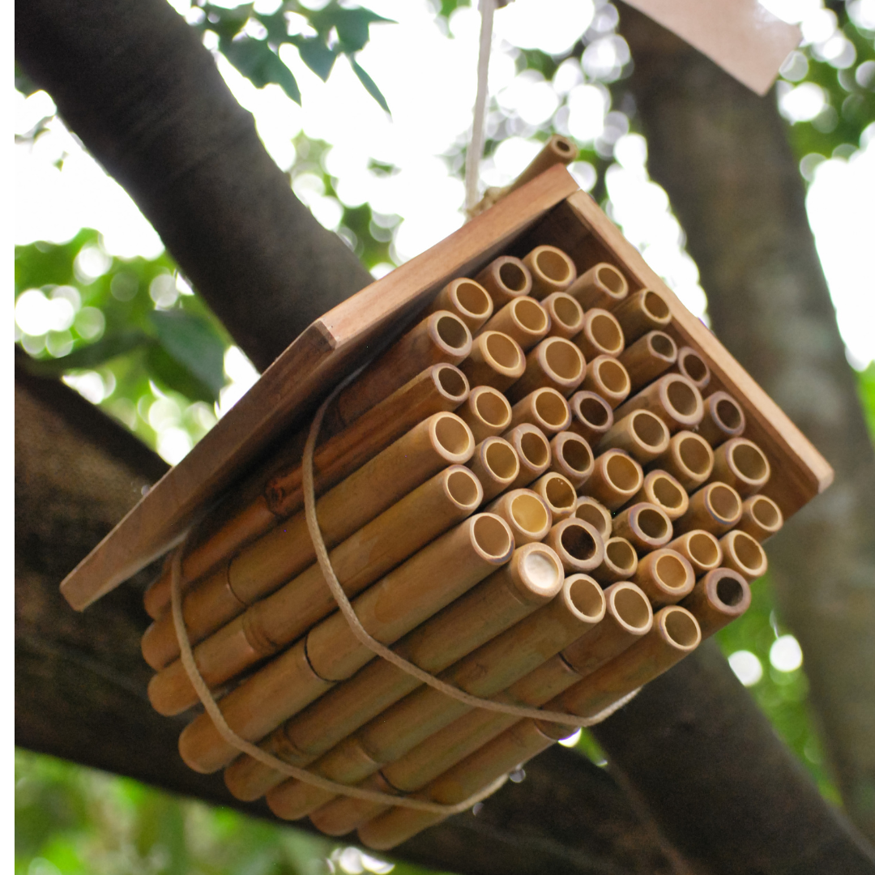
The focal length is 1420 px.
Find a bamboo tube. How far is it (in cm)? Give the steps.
Pixel: (296, 536)
Opposite edges: (143, 655), (463, 424)
Apparent size = sqrt((463 - 143)^2 + (655 - 424)^2) = 395 px
Actual size: about 13.0 cm
Distance = focal length * actual size / apparent size = 1420 * 13.0 / 395 = 46.7 cm
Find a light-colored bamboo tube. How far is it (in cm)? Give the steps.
Pixel: (342, 645)
Opposite edges: (185, 761), (505, 524)
Apparent size = sqrt((505 - 185)^2 + (761 - 524)^2) = 398 px
Actual size: about 13.0 cm
Distance = focal length * actual size / apparent size = 1420 * 13.0 / 398 = 46.4 cm
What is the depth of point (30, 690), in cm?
59.3
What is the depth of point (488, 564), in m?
0.432
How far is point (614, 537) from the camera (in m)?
0.473
